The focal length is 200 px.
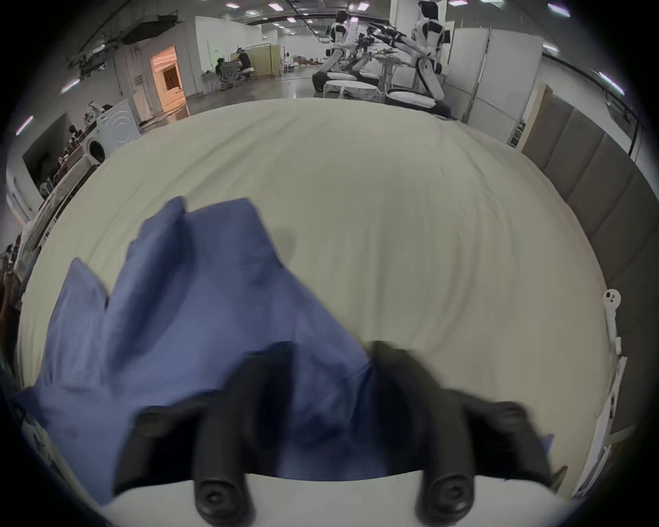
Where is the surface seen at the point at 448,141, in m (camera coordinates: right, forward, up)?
(0.257, 0.317, 0.264)

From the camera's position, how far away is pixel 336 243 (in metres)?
0.149

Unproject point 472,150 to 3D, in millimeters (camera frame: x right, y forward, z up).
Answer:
(327, 317, 260)

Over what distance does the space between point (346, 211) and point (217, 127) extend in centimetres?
39.9

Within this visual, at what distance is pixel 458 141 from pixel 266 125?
1.409 ft

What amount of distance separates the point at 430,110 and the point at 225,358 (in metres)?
2.306

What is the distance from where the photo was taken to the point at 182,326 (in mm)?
95

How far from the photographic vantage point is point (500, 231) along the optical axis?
0.565 ft

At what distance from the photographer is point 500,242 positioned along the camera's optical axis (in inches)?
6.40

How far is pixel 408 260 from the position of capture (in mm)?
144

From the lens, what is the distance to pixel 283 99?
0.458 metres

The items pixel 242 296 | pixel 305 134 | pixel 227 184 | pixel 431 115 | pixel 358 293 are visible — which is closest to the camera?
pixel 242 296

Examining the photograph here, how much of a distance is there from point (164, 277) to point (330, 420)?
0.142 meters

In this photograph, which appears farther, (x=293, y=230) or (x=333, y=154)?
(x=333, y=154)

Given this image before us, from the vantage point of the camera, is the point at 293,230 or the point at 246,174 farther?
the point at 246,174

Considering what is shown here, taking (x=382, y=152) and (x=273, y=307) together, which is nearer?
(x=273, y=307)

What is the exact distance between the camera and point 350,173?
20.4 cm

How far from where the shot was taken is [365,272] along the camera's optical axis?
136mm

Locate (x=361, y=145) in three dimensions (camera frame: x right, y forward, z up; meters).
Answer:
(0.047, 0.249, 0.171)

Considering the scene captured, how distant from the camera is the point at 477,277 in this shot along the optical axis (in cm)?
13.8

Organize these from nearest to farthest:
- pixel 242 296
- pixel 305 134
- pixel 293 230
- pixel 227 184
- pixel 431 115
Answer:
pixel 242 296
pixel 293 230
pixel 227 184
pixel 305 134
pixel 431 115

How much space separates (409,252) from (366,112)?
0.424 m

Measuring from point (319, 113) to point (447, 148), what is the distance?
0.279m
